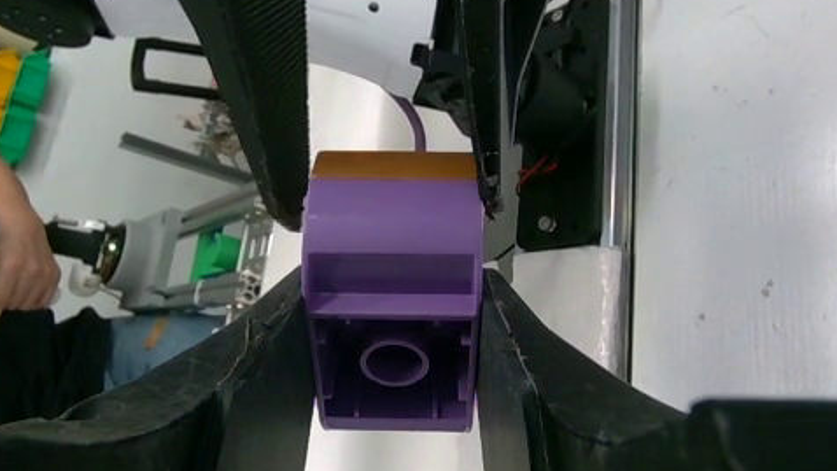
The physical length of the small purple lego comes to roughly 2.2 inches.
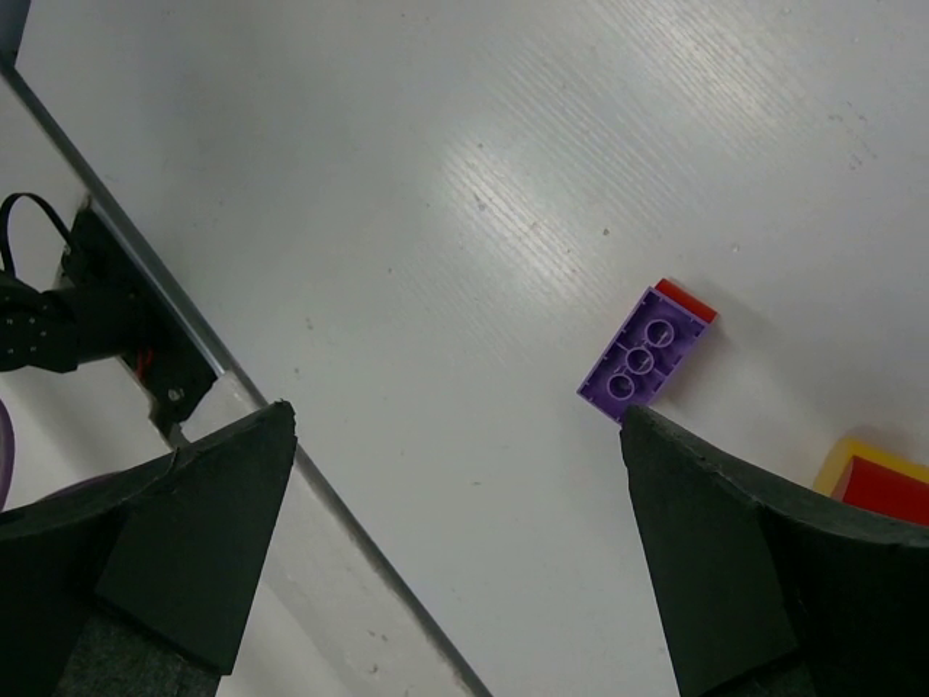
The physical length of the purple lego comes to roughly 2.4 inches.
